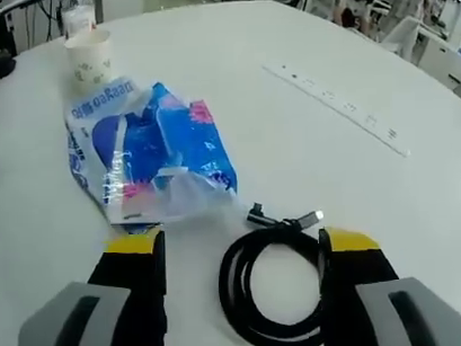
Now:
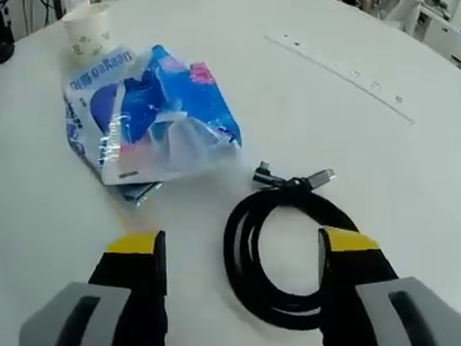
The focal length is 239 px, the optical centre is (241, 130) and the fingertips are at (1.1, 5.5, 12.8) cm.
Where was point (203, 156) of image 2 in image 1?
[201, 201]
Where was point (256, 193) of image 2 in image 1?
[250, 233]
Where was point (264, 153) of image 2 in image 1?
[258, 193]
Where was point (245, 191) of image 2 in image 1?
[239, 230]
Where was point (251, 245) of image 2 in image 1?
[244, 280]
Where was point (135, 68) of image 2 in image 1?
[136, 104]
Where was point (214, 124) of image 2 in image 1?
[211, 167]
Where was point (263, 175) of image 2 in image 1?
[256, 216]
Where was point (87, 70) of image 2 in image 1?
[88, 99]
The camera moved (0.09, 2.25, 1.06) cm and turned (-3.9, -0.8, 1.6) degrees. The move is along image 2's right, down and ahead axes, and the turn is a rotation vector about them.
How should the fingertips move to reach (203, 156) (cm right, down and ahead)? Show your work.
Match in image 1: (201, 201)
Lens distortion: too large to triangulate
Depth by eye ≈ 14.9 cm
Right of the camera = (x - centre x) * depth / focal length = (203 - 241) * 14.9 / 239 = -2.4 cm
Down from the camera = (y - centre y) * depth / focal length = (156 - 130) * 14.9 / 239 = 1.6 cm
Offset = (right, down, depth) - fingertips = (-2.4, 1.6, 14.9) - (1.1, 5.5, 12.8) = (-3.5, -3.9, 2.1) cm
Would the fingertips close on that exact spot? no
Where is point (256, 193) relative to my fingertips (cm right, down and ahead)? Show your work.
Match in image 1: (250, 233)
Lens distortion: too large to triangulate
Depth by eye ≈ 17.1 cm
Right of the camera = (x - centre x) * depth / focal length = (256 - 241) * 17.1 / 239 = 1.1 cm
Down from the camera = (y - centre y) * depth / focal length = (193 - 130) * 17.1 / 239 = 4.5 cm
Offset = (right, down, depth) - fingertips = (1.1, 4.5, 17.1) - (1.1, 5.5, 12.8) = (0.0, -1.0, 4.3) cm
Would the fingertips close on that exact spot? no
